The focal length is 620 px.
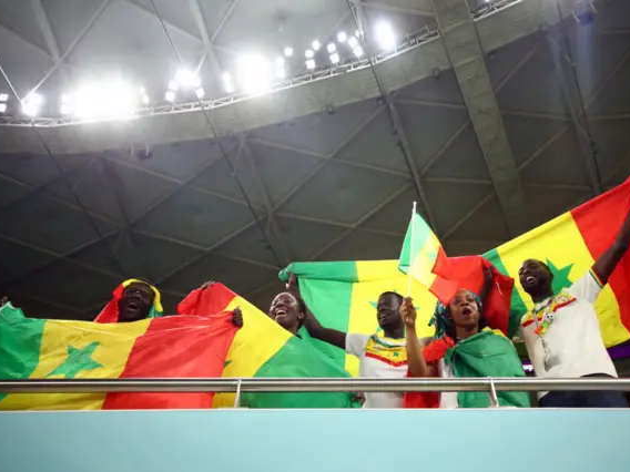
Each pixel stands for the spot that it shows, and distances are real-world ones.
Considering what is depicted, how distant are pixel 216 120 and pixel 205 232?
11.3 ft

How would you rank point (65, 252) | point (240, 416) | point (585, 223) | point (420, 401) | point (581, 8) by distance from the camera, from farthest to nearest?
point (65, 252), point (581, 8), point (585, 223), point (420, 401), point (240, 416)

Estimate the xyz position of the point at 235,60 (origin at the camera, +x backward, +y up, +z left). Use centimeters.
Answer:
(-1285, 365, 164)

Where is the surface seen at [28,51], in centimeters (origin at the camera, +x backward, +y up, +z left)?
(-1268, 377, 585)

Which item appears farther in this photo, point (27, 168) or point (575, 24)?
point (27, 168)

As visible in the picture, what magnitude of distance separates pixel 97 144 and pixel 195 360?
30.5 feet

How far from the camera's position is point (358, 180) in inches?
528

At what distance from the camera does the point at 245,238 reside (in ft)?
48.0

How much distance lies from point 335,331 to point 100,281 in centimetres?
1106

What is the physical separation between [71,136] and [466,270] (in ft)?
30.2

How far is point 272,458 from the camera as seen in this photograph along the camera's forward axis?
8.76 ft

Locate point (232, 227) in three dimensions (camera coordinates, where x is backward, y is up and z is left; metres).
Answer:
(-14.38, 0.19, 1.92)

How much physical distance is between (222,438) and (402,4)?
34.7 ft

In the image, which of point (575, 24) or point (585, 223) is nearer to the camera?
point (585, 223)

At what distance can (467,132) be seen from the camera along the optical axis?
12501 mm

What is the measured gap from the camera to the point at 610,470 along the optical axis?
255 cm

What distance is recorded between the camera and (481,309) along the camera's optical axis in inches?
187

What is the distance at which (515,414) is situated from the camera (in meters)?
2.77

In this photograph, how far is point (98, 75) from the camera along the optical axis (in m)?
13.0

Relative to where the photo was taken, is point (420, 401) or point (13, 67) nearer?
point (420, 401)

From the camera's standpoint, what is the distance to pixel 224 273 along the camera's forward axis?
15.5 m

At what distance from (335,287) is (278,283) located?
910 cm

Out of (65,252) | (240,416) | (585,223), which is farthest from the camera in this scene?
(65,252)
